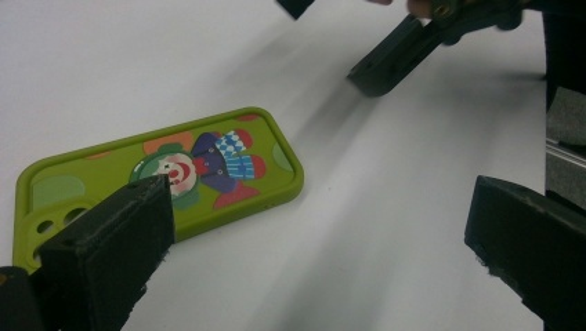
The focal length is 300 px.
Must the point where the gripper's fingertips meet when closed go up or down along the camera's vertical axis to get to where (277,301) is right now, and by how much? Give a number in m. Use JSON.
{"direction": "down", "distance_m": 0.061}

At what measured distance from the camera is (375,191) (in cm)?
19.6

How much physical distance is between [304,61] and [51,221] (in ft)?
0.724

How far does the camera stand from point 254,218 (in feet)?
0.578

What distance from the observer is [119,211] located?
6.6 cm

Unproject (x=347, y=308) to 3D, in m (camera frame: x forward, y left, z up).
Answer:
(0.151, -0.028, -0.072)

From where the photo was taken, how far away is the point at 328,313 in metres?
0.149

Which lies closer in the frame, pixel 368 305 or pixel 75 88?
pixel 368 305

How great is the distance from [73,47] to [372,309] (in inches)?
12.11

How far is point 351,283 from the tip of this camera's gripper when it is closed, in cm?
7.5

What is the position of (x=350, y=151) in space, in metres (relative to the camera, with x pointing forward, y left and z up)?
(0.215, -0.041, 0.011)

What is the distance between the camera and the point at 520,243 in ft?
0.236

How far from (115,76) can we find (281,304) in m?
0.216

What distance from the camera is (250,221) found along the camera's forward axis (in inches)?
6.89

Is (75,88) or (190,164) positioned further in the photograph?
(75,88)

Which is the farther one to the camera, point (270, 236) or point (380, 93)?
point (270, 236)

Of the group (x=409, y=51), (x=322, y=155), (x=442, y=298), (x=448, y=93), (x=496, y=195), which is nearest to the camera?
(x=496, y=195)

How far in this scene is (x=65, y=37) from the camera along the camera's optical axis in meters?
0.264

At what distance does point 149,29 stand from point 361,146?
0.749ft

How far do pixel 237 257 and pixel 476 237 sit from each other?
0.380 ft

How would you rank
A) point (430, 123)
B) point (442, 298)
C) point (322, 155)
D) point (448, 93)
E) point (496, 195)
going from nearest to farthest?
point (496, 195)
point (442, 298)
point (322, 155)
point (430, 123)
point (448, 93)

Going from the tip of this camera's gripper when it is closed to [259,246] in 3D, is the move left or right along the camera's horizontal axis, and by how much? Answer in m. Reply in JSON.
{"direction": "left", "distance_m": 0.028}

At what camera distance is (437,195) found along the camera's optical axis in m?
0.199

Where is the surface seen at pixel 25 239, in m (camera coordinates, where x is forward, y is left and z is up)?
(0.144, 0.130, -0.036)

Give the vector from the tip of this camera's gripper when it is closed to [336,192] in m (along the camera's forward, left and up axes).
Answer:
(0.079, -0.018, -0.010)

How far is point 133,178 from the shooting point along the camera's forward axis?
0.171m

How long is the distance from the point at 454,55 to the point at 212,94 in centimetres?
24.7
